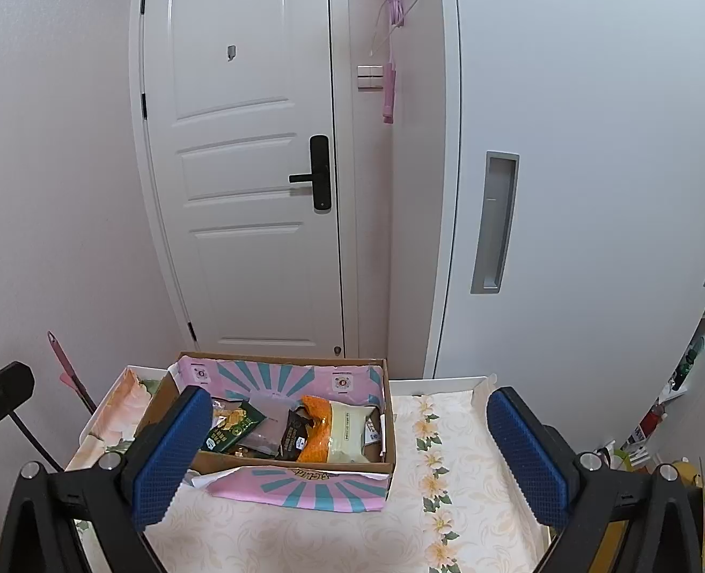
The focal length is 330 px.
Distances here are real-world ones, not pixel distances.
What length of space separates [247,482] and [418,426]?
0.258m

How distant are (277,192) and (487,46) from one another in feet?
3.212

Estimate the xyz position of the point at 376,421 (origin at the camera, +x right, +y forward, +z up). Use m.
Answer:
(0.035, 0.452, -0.196)

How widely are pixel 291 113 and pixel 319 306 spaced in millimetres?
784

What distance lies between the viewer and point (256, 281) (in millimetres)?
1342

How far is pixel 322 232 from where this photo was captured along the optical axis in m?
1.231

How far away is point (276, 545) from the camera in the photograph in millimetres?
288

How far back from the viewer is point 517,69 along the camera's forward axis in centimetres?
29.7

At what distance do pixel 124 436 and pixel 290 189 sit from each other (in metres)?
0.972

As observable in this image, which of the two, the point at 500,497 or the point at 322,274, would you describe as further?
the point at 322,274

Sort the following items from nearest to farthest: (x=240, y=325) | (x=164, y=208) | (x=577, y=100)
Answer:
(x=577, y=100) < (x=164, y=208) < (x=240, y=325)

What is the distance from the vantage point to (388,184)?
1.138 meters

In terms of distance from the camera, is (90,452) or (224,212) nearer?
(90,452)

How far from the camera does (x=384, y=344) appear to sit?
1.496m

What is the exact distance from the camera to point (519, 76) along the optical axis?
0.301 metres

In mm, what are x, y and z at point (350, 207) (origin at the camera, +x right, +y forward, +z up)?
(-6, 1184, 287)

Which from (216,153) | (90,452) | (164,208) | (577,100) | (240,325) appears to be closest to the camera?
(577,100)

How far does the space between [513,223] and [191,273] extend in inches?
51.36

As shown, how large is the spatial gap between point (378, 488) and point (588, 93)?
1.848 ft

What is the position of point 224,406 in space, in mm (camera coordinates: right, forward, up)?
(-198, 457, -185)

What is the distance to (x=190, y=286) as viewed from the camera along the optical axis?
135.5 centimetres

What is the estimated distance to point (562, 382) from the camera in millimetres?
550

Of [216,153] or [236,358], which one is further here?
[216,153]
